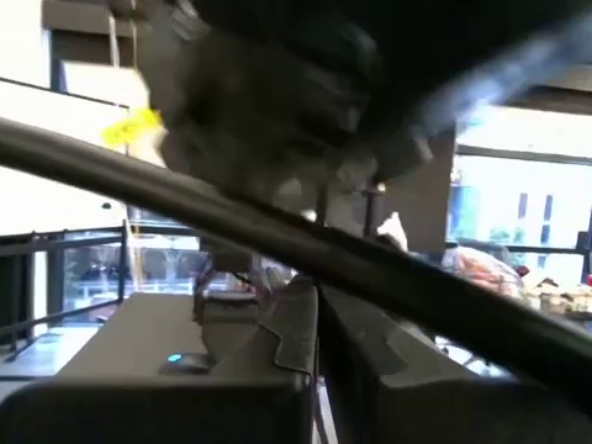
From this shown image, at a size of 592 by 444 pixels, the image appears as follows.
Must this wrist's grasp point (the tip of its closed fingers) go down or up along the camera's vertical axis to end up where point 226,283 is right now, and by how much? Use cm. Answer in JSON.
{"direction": "down", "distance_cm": 5.7}

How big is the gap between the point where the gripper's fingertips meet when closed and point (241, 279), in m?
0.396

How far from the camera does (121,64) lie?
114.44 inches

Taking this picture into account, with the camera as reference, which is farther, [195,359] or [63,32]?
[63,32]

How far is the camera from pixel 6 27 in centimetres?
252.9

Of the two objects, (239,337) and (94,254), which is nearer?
(239,337)

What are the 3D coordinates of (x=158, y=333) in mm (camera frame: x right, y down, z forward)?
(-344, 279, 977)

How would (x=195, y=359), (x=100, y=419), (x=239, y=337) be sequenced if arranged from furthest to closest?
(x=195, y=359)
(x=239, y=337)
(x=100, y=419)

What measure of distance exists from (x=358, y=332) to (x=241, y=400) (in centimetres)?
4.2

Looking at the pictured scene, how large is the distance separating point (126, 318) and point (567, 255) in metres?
3.923

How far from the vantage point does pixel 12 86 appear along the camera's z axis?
2123 mm

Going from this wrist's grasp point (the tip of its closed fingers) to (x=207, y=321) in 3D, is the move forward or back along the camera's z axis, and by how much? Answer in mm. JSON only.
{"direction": "forward", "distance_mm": 375}

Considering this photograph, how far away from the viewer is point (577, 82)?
343.8cm

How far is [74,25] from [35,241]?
1604mm

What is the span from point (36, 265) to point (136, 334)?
214.6 cm

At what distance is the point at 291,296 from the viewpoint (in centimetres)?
8.9

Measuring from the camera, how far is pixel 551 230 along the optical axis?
364.7 centimetres

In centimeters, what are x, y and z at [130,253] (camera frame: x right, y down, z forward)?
(-123.9, 23.5, 290.8)

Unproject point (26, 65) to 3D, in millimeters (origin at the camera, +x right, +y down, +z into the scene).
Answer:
(-1872, -1082, 2656)

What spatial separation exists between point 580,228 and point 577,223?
0.173ft

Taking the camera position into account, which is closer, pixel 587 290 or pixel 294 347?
pixel 294 347

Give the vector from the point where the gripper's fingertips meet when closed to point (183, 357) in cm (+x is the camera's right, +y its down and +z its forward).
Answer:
(-24.2, 26.3, 70.9)

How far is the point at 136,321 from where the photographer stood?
1044 millimetres

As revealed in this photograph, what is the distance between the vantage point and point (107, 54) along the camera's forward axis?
113.68 inches

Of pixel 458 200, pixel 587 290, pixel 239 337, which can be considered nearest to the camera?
pixel 239 337

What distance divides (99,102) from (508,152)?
3.286 m

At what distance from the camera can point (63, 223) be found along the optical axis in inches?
99.44
